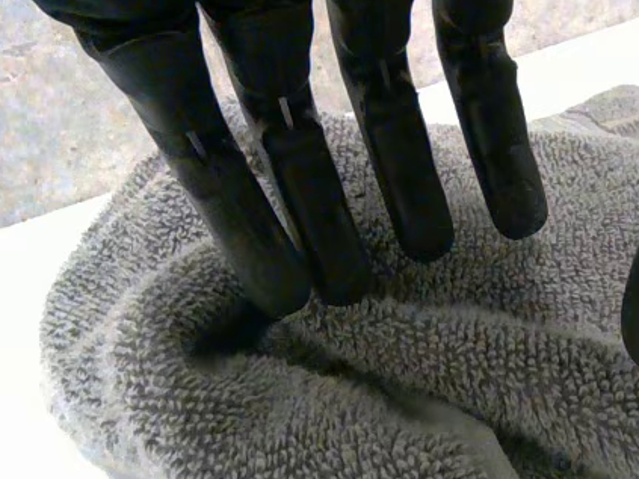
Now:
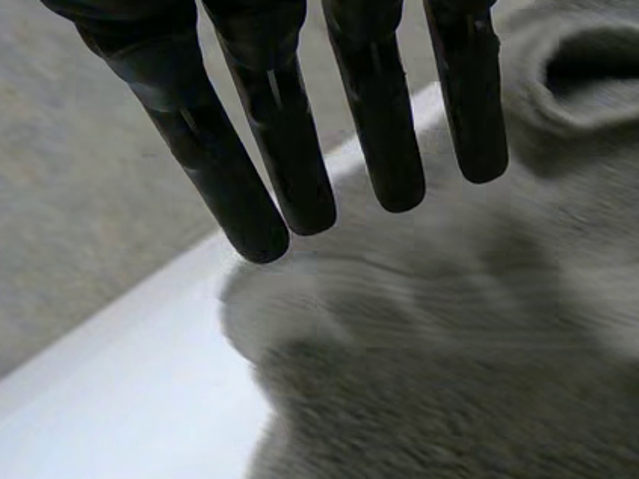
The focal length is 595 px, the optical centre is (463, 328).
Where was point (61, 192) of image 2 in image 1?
out of view
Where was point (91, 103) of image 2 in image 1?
out of view
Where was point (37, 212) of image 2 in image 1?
out of view
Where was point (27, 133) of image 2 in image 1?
out of view
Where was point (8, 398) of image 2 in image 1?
out of view
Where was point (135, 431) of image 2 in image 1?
out of view
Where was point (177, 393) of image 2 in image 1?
out of view
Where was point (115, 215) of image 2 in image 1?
out of view
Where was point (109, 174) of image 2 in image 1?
out of view
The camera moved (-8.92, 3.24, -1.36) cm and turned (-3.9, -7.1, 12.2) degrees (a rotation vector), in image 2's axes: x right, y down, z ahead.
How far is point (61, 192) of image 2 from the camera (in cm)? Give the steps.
Same point in image 1: out of view, so can't triangulate
Depth: about 57.5 cm
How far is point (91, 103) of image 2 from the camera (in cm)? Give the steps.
Same point in image 1: out of view, so can't triangulate
Depth: about 56.3 cm
